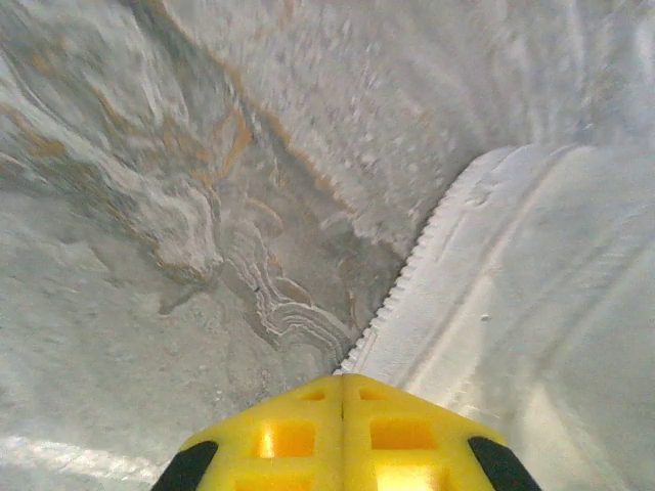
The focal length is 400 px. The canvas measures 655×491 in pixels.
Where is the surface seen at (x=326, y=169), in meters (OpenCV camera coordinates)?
(-0.002, -0.027, 0.140)

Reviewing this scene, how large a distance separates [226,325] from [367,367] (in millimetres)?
50

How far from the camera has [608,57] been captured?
228 millimetres

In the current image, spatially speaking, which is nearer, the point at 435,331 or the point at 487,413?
the point at 487,413

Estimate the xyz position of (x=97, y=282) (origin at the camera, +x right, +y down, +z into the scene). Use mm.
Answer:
(-63, 10, 107)

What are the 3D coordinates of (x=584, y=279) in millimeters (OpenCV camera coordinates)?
(67, 9, 106)

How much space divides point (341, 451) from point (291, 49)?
0.383 feet

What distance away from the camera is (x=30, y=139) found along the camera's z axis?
96mm

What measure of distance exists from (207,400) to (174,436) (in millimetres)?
14

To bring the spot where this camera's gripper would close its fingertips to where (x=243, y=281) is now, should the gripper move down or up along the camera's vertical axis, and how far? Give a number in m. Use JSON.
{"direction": "up", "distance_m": 0.024}

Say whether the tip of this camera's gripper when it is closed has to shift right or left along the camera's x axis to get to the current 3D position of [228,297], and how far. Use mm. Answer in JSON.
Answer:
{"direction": "left", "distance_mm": 34}

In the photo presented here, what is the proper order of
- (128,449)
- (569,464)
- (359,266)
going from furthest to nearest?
(359,266)
(128,449)
(569,464)

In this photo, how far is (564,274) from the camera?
0.364 feet

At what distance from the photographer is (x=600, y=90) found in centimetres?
22.8

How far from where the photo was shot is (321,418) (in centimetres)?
7.0

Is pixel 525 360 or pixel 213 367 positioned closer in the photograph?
pixel 525 360

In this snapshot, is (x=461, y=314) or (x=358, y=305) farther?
(x=358, y=305)

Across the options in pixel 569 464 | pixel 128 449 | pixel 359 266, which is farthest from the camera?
pixel 359 266

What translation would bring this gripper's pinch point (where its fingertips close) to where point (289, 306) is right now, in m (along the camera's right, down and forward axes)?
(-0.016, -0.014, 0.046)

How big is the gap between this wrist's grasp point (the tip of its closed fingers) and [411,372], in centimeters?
3.8

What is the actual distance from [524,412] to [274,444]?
64mm

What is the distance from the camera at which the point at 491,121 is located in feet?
0.598

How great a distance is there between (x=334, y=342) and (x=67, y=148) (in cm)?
10.4

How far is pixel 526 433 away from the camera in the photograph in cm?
9.7

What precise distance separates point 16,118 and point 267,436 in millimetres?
93

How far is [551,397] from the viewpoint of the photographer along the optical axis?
3.87 inches

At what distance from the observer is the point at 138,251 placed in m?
0.112
